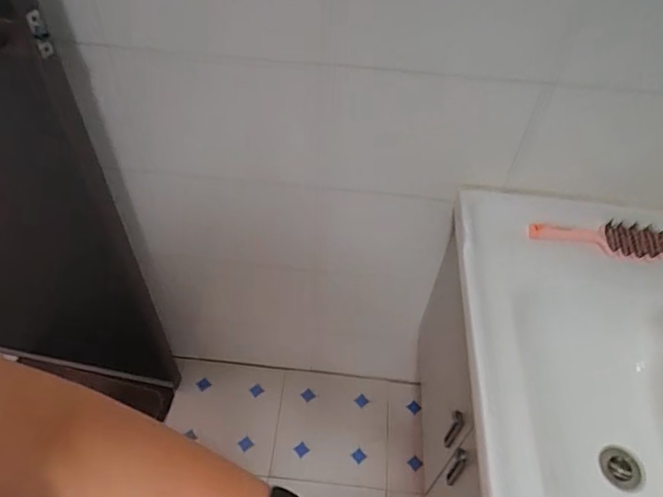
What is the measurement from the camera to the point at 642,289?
814mm

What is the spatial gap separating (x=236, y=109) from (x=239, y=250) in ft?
1.18

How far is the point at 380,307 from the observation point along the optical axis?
4.028 ft

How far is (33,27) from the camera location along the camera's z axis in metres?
0.64

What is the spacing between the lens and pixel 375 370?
4.806ft

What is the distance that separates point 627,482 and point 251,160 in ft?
2.74

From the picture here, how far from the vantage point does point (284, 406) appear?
4.752 ft

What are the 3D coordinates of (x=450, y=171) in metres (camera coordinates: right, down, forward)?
(0.219, -0.141, 0.927)

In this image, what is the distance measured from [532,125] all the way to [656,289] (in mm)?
329

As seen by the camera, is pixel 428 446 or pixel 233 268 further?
pixel 428 446

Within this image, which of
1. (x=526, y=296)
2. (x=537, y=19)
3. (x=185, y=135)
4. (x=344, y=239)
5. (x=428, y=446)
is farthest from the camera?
(x=428, y=446)

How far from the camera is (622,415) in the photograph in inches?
30.76

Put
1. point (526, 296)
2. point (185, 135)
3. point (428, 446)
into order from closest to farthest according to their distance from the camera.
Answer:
point (526, 296)
point (185, 135)
point (428, 446)

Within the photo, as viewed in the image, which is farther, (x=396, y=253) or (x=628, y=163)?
(x=396, y=253)

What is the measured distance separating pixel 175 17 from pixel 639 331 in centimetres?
84.3

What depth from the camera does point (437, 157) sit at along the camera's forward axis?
92.4 centimetres

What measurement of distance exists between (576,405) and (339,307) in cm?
58.1

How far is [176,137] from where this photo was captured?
0.97 meters

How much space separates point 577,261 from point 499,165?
0.682ft

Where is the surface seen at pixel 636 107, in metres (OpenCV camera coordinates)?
(0.471, -0.217, 0.782)

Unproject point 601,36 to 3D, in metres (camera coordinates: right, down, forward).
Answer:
(0.370, -0.291, 0.693)

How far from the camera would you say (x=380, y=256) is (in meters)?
1.12

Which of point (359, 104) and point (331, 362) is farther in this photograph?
point (331, 362)
